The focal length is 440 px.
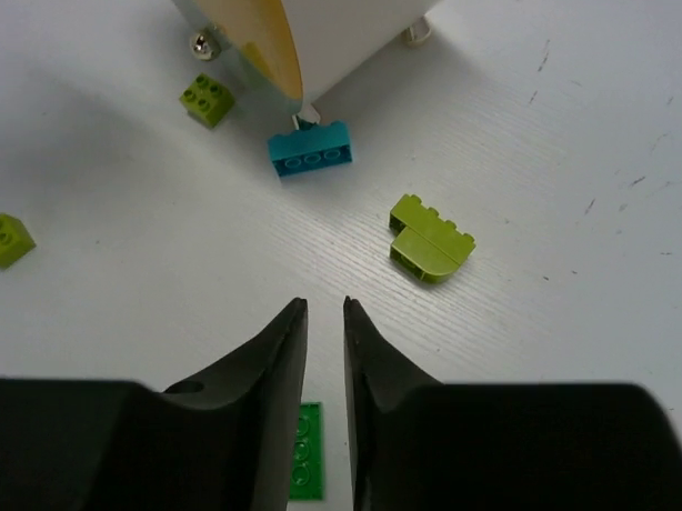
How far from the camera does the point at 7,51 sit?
0.425 m

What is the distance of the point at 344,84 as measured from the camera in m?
0.382

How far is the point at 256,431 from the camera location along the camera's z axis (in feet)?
0.206

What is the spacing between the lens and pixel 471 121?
1.191 ft

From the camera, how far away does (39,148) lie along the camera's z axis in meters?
0.394

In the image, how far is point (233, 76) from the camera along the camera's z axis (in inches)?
15.55

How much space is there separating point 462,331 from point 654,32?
30.9 cm

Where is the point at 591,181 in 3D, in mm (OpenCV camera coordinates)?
(199, -59, 342)

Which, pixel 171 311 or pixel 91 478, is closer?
pixel 91 478

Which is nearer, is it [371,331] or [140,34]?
[371,331]

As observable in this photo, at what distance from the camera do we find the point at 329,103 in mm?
380

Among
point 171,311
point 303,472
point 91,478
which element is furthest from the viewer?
point 171,311

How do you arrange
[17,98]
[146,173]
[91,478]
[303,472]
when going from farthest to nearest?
[17,98] > [146,173] > [303,472] > [91,478]

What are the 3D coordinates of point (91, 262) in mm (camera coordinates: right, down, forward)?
(-208, 6, 361)

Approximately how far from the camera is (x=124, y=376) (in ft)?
1.100

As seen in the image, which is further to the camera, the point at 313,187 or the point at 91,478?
the point at 313,187

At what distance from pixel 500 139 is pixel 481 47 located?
0.297 ft

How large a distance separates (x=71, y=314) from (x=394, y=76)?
13.28 inches

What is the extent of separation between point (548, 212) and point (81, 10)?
0.477 metres

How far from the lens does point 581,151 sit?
0.348m

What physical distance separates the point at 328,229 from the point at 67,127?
0.865ft

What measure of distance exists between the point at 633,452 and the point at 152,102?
1.443 feet

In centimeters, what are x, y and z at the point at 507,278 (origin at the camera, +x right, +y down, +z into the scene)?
(12.6, 1.7, 32.8)
